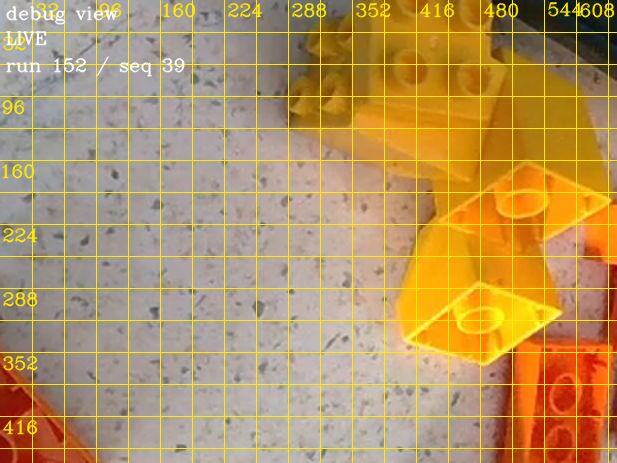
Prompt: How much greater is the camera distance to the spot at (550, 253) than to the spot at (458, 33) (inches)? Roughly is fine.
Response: Depth difference is 3 inches.

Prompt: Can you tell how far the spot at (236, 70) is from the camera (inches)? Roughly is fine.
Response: I'd say 8 inches.

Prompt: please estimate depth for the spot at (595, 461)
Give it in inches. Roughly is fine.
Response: 10 inches from the camera.

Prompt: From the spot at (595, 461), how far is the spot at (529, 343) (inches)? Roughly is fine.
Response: Looks like 2 inches.

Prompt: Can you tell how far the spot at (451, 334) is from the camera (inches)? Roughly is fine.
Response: 9 inches from the camera.

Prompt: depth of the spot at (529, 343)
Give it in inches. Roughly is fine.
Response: Around 10 inches.

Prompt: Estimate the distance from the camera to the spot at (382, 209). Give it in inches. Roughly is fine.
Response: The camera is 9 inches from the spot at (382, 209).

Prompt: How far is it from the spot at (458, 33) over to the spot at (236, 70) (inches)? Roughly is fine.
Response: Straight line: 2 inches.

